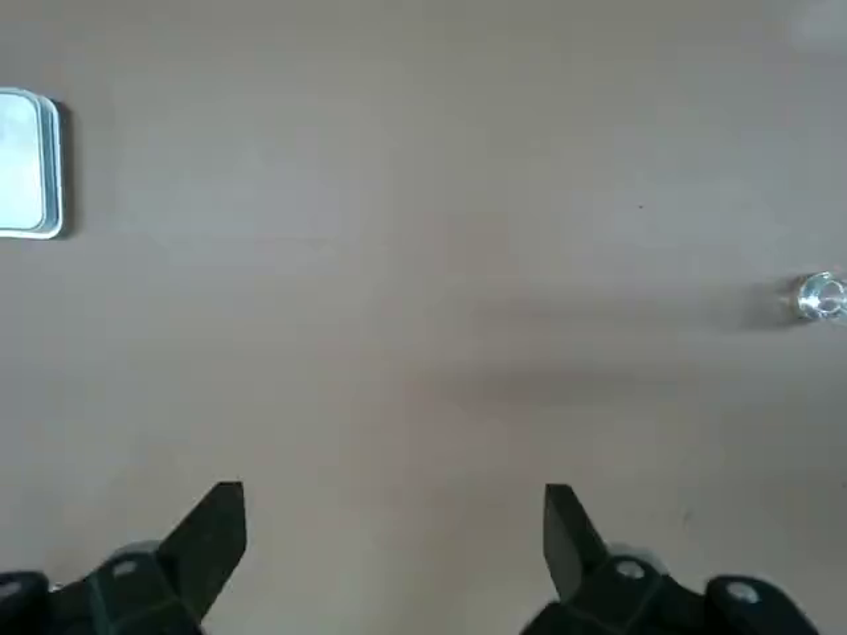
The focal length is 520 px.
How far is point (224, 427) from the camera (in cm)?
61.6
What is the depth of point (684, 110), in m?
0.592
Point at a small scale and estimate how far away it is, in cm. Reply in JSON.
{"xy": [27, 181], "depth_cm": 55.0}
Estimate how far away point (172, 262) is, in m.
0.585
